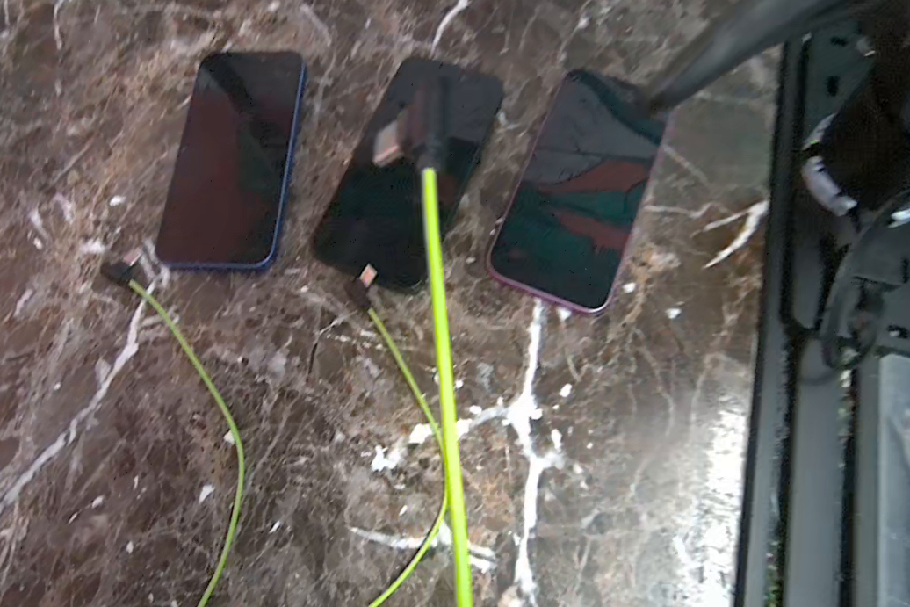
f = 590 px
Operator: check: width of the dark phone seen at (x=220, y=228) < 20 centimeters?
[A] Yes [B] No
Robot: A
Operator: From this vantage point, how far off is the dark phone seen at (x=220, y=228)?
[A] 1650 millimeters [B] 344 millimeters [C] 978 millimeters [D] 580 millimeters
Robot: B
